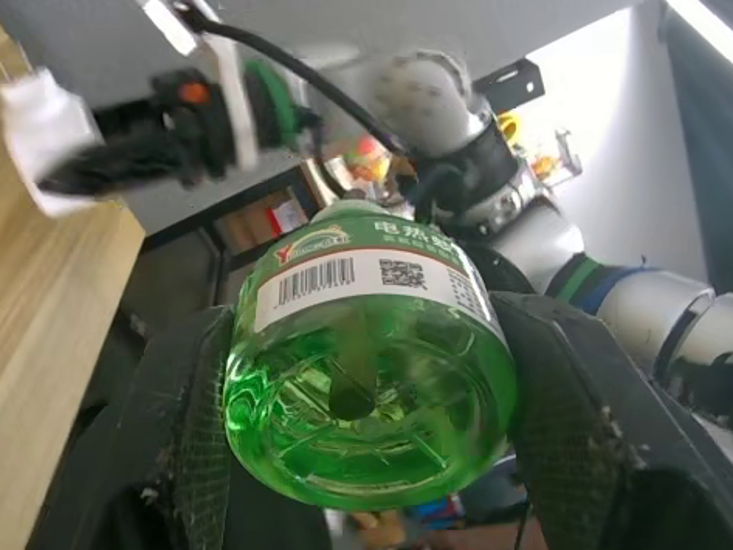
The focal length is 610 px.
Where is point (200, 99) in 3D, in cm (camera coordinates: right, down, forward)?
(-8.8, -9.3, 31.7)

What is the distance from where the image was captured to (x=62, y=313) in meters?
0.40

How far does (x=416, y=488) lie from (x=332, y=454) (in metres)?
0.02

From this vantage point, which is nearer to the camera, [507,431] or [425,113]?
[507,431]

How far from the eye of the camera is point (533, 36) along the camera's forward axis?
0.85 m

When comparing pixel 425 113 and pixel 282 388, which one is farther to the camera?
pixel 425 113

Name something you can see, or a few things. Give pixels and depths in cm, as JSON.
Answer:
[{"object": "green liquid bottle", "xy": [364, 366], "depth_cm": 8.7}]

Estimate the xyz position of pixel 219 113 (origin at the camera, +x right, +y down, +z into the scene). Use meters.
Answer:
(-0.079, -0.086, 0.320)

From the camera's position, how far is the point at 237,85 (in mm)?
321

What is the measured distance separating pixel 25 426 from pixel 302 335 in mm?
307

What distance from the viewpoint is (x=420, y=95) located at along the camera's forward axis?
1.158ft

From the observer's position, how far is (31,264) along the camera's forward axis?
1.272 feet

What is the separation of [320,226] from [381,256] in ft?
0.06

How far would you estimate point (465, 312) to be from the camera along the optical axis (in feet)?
0.28

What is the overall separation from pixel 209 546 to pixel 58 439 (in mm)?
310

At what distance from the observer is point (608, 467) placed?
6.7 centimetres

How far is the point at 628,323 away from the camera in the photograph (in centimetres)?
34.5

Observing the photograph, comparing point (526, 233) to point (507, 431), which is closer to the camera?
point (507, 431)
